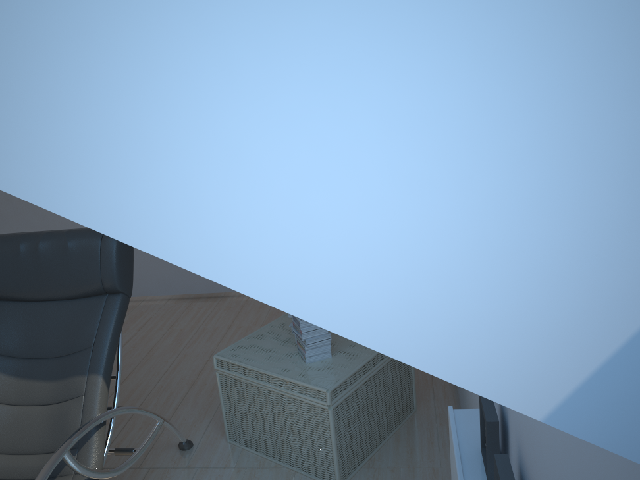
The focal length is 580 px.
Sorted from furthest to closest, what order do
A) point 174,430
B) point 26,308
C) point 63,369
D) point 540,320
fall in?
point 174,430, point 26,308, point 63,369, point 540,320

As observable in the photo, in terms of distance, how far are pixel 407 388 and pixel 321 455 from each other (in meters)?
0.68

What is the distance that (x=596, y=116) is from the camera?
0.35 metres

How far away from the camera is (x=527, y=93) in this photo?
35 centimetres

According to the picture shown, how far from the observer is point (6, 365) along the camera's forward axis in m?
2.52

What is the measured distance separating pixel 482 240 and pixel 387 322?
9cm

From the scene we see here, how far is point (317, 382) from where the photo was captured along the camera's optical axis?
8.49 ft

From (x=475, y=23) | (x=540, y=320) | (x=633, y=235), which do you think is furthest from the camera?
(x=540, y=320)

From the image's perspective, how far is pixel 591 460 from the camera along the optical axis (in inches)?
28.7

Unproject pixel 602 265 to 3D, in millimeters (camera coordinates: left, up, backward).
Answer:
(-182, -17, -375)

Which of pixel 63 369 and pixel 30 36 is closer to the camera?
pixel 30 36

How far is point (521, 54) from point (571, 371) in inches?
8.4

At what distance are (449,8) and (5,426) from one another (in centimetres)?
267

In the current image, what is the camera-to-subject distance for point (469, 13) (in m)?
0.34

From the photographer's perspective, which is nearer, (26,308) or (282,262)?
(282,262)

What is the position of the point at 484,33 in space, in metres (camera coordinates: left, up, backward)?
(-0.10, 0.12, -0.34)

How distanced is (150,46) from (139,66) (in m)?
0.02

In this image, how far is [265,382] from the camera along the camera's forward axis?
2.75 metres

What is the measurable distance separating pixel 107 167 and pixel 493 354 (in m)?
0.29

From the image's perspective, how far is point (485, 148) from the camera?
0.36 metres

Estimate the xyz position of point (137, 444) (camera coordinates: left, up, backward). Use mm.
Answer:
(985, -1100, -3153)

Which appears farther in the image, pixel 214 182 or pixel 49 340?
pixel 49 340

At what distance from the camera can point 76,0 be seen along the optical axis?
1.21 feet
